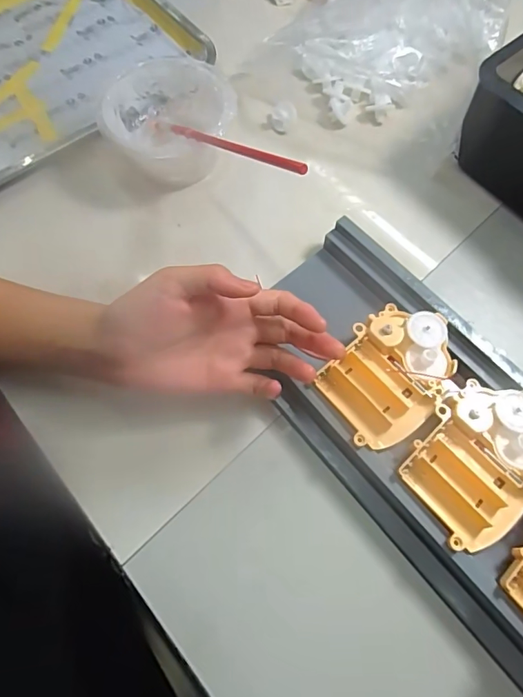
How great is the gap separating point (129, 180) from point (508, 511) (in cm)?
39.2

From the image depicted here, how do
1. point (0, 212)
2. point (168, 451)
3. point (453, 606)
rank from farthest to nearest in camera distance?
point (0, 212) → point (168, 451) → point (453, 606)

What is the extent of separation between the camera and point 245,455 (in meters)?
0.353

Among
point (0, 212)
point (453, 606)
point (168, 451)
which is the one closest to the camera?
point (453, 606)

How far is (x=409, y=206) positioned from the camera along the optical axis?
0.408 metres

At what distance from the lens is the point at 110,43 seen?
0.475m

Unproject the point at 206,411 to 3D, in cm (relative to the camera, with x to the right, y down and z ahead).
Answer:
(-4.0, 4.2, 36.0)

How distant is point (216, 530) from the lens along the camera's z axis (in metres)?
0.340

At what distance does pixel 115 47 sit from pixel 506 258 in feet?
1.473

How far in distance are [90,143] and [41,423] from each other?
25.8 cm

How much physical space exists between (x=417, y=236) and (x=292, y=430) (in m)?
0.198

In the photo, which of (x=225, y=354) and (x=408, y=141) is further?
(x=408, y=141)

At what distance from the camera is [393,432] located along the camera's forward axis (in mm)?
319

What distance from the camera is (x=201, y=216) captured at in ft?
1.363

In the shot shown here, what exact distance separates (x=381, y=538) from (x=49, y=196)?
38.0cm

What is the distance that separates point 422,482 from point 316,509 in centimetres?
7.4

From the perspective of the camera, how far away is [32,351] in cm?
32.0

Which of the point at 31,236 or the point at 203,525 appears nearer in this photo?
the point at 203,525

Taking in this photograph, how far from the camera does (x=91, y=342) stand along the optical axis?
11.74 inches

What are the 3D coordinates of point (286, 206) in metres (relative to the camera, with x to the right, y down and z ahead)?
(0.023, -0.132, 0.413)

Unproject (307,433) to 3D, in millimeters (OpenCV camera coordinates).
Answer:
(32, 55, 338)

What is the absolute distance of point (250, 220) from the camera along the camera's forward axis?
1.388 feet

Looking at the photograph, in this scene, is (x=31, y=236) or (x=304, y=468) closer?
(x=304, y=468)
